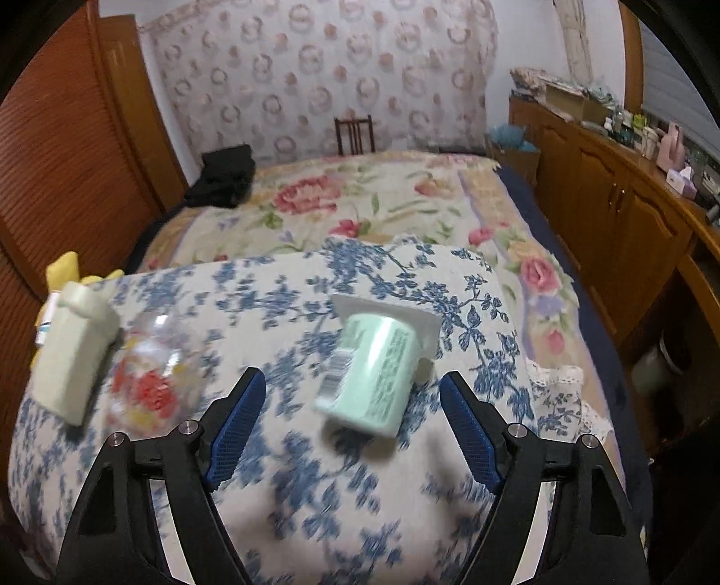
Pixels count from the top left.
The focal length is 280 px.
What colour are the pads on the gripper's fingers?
Dark blue

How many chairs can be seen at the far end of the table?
There is one chair.

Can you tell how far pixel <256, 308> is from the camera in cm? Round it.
23

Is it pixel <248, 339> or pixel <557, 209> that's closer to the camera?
pixel <248, 339>

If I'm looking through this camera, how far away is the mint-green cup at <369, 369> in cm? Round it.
13

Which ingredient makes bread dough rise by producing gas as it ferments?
Yeast

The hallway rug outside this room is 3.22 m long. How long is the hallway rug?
3.22 m

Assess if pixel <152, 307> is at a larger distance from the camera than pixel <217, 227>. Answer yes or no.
No

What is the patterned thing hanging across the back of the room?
It is a curtain.

